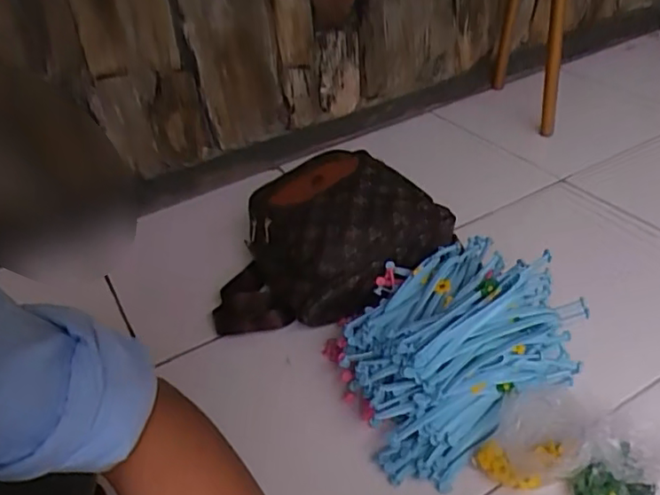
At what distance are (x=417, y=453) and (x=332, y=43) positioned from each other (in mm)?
786

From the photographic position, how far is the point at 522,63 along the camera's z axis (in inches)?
55.54

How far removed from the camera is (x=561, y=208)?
1.050 m

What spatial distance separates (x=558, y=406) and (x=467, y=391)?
0.101m

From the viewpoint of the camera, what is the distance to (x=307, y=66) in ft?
3.701

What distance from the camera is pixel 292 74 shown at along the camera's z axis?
1129 mm

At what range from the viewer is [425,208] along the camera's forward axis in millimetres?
822

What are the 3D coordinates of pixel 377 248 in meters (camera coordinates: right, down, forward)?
(0.063, 0.002, 0.791)

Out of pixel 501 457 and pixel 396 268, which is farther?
pixel 396 268

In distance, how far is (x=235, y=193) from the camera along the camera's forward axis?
1.128 m

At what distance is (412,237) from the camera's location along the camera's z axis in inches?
31.86

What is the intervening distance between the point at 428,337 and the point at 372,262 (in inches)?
6.52

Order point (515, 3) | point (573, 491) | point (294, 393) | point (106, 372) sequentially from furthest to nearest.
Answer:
point (515, 3) → point (294, 393) → point (573, 491) → point (106, 372)

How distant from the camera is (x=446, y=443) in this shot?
648mm

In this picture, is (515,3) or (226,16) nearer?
(226,16)

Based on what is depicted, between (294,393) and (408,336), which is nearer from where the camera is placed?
(408,336)

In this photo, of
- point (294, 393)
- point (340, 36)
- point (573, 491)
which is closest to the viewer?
point (573, 491)

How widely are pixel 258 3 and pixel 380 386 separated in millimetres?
702

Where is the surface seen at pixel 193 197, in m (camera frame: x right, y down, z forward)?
(-0.261, -0.096, 1.148)

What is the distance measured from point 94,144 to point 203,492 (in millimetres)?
860

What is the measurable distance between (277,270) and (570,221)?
526 millimetres

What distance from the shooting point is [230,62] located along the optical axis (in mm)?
1077

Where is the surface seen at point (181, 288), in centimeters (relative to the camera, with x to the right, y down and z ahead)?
(-27.7, 7.7, 111.4)
